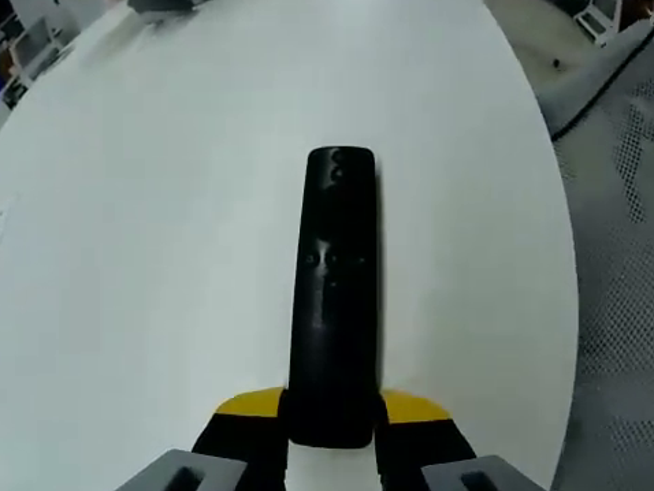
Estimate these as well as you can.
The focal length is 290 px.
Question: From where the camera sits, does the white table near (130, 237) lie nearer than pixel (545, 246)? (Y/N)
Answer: N

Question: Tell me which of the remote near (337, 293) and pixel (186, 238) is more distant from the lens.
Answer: Pixel (186, 238)

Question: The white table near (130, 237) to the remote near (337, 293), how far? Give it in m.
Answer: 0.148 m

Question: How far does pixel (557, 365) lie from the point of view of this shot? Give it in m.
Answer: 0.118 m

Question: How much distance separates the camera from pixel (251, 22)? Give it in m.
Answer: 0.259 m

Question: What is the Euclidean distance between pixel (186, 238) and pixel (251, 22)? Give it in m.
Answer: 0.276 m

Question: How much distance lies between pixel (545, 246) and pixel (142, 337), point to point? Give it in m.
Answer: 0.252 m

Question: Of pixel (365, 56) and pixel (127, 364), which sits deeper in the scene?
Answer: Pixel (365, 56)

